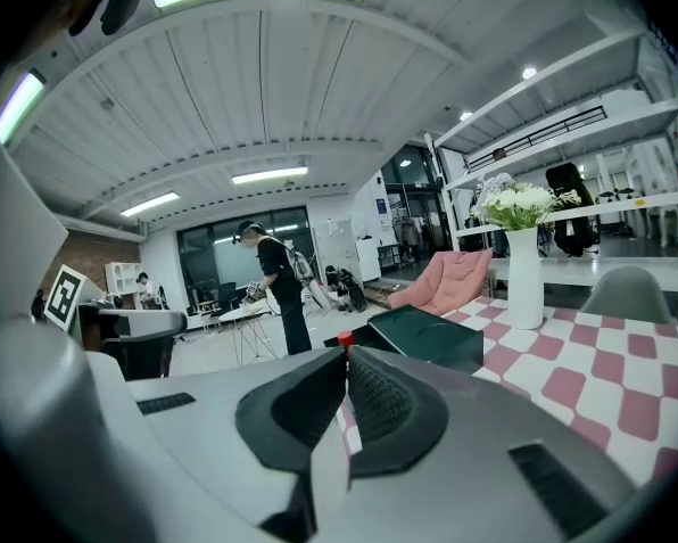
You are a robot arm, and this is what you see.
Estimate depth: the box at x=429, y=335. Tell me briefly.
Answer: Estimated at 1.0 feet.
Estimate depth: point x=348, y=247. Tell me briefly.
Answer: Estimated at 13.6 feet.
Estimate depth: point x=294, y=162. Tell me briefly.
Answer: Estimated at 9.4 feet.
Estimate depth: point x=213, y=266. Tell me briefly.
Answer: Estimated at 13.0 feet.
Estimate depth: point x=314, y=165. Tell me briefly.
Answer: Estimated at 10.3 feet.
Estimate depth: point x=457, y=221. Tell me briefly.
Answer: Estimated at 20.1 feet.
